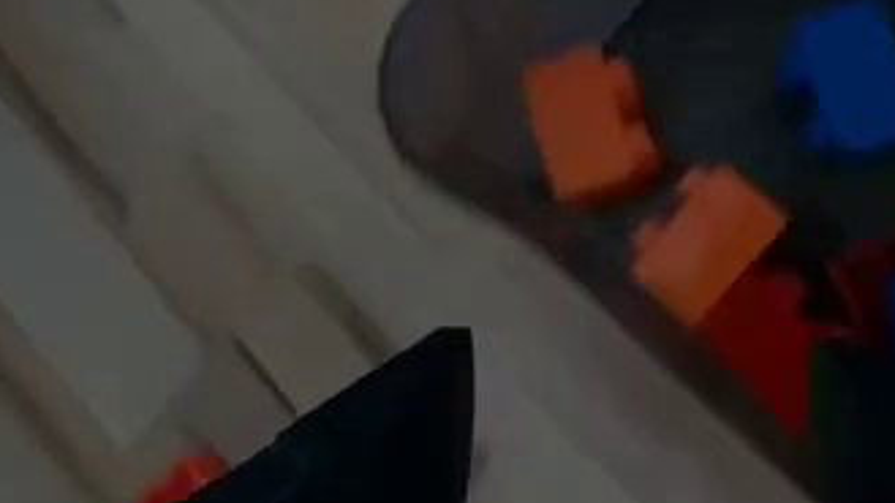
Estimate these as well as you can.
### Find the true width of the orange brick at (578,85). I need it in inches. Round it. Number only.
1

